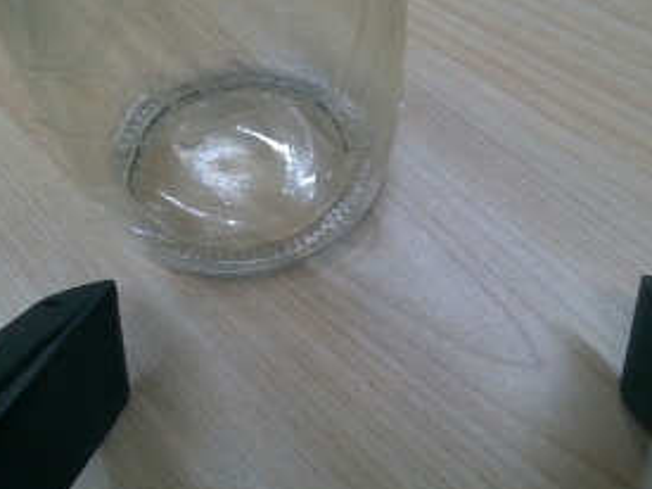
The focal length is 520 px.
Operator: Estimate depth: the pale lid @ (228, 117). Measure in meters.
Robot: 0.126 m.
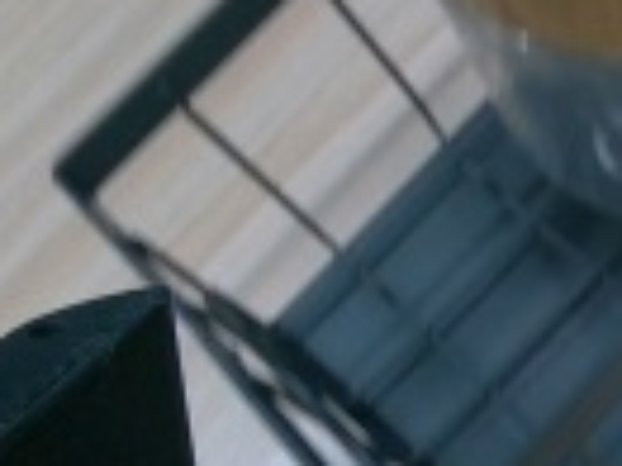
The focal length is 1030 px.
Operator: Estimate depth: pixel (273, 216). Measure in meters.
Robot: 0.284 m.
